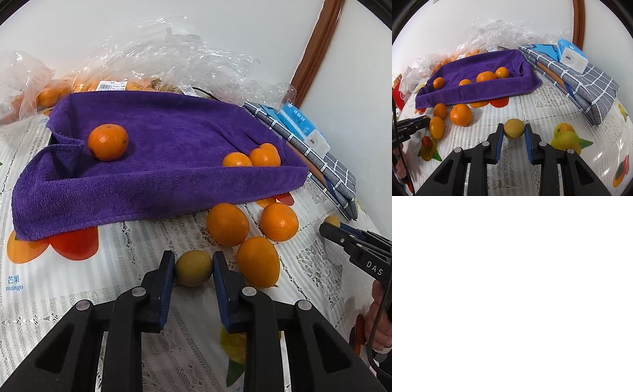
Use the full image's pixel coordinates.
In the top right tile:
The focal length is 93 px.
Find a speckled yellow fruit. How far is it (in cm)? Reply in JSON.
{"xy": [514, 130], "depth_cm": 10.3}
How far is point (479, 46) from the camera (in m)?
0.362
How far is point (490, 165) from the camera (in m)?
0.098
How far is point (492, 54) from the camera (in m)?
0.302
